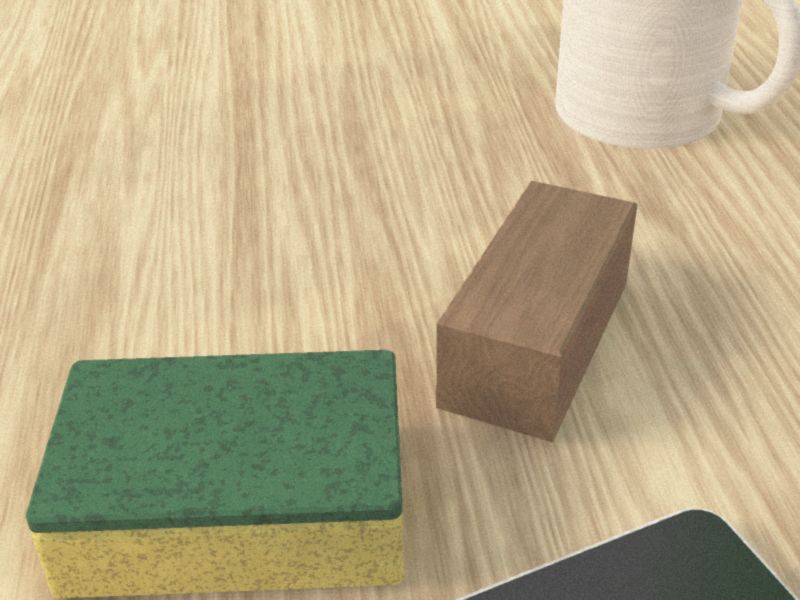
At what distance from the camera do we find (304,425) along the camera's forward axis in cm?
30.8

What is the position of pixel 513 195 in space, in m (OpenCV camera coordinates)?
(0.048, -0.045, 0.465)

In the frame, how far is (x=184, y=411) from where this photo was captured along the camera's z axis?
0.313 meters

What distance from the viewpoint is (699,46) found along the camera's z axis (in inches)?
18.36

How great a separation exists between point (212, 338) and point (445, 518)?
118mm

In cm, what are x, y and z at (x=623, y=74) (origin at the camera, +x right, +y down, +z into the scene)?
(9.8, -9.8, 47.5)

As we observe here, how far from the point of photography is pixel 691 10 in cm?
45.4

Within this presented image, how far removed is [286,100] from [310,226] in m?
0.113

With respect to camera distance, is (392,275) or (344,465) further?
(392,275)

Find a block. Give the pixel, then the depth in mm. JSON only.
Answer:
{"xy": [534, 310], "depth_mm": 341}

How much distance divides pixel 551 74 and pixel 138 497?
34.7cm

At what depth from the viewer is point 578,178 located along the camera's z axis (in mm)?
475

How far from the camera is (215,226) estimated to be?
0.450 meters

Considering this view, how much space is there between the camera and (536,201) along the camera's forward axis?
390mm

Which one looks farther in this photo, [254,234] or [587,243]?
[254,234]

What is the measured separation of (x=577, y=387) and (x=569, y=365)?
0.088ft

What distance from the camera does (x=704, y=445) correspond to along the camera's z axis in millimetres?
347

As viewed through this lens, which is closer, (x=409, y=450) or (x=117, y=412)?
(x=117, y=412)
